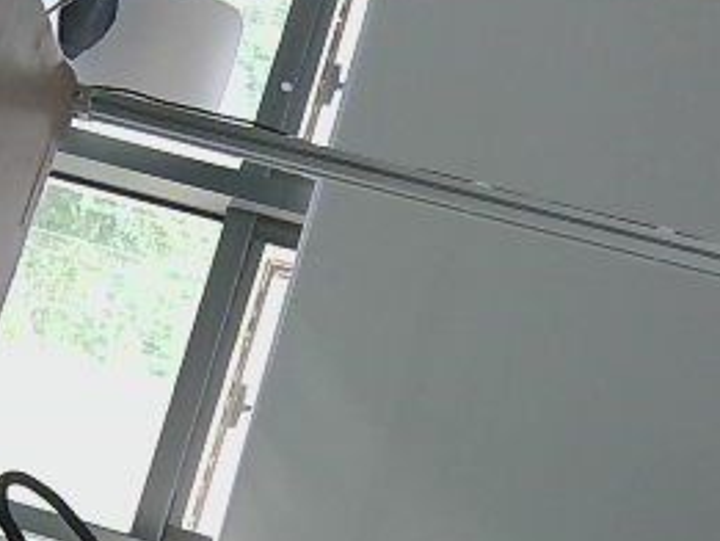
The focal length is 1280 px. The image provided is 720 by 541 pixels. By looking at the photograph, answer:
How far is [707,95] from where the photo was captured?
273.4 centimetres

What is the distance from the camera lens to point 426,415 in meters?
2.482

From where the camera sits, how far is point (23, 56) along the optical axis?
50.57 inches

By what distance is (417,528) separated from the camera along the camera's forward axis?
242.9cm

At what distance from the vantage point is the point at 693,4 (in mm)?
2783

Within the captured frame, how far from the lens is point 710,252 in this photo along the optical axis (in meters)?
1.439

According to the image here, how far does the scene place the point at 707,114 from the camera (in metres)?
2.724

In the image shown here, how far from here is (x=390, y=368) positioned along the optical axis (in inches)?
98.54

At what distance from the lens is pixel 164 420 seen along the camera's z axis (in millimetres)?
2674

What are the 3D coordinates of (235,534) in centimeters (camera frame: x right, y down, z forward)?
(-23.6, 50.6, 242.0)
